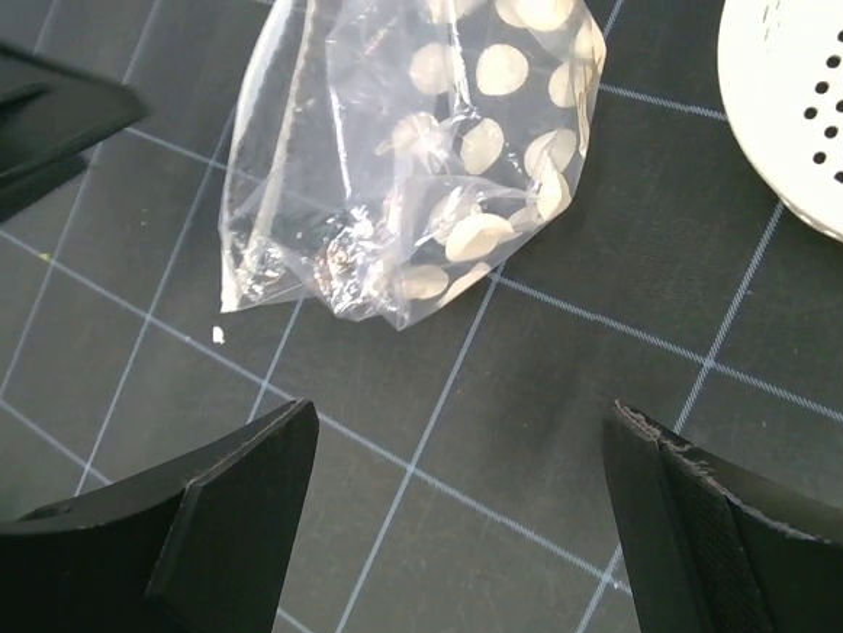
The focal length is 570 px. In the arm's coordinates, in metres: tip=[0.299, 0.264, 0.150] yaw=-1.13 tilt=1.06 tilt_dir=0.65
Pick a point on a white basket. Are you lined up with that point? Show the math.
White basket: pixel (823, 79)
Going straight down, the gripper lands at: (554, 424)
Error right in the picture ≈ 0.121 m
Error up in the picture ≈ 0.149 m
Picture right, in the arm's axes = (cos(yaw), sin(yaw)) = (cos(-1.13), sin(-1.13)) = (0.427, -0.904)
Picture up, in the arm's axes = (-sin(yaw), cos(yaw)) = (0.904, 0.427)
Move = error right × picture right + error up × picture up = 0.121 × (0.427, -0.904) + 0.149 × (0.904, 0.427) = (0.186, -0.046) m
Target = tip + move = (0.299, 0.264) + (0.186, -0.046) = (0.485, 0.218) m
Length of the move = √(0.186² + (-0.046)²) = 0.192 m
Lined up (within 0.02 m)? 0.192 ≥ 0.02, so no
